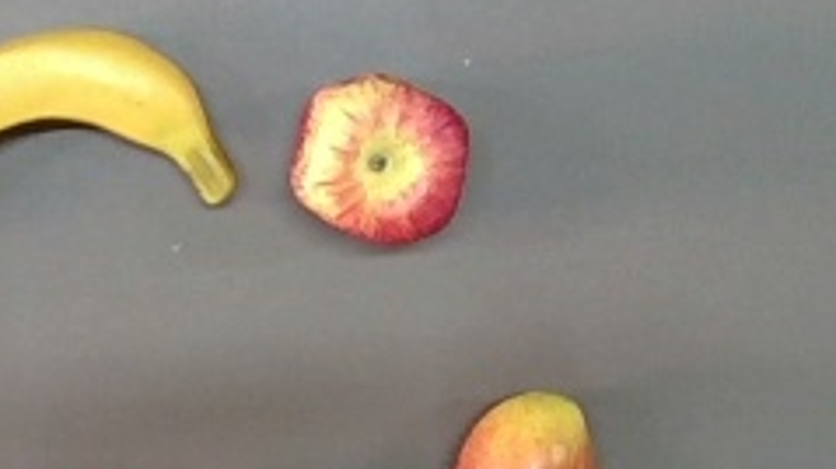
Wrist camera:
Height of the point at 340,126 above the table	2.3 inches
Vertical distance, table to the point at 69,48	1.2 inches
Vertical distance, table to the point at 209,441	0.0 inches
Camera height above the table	22.8 inches
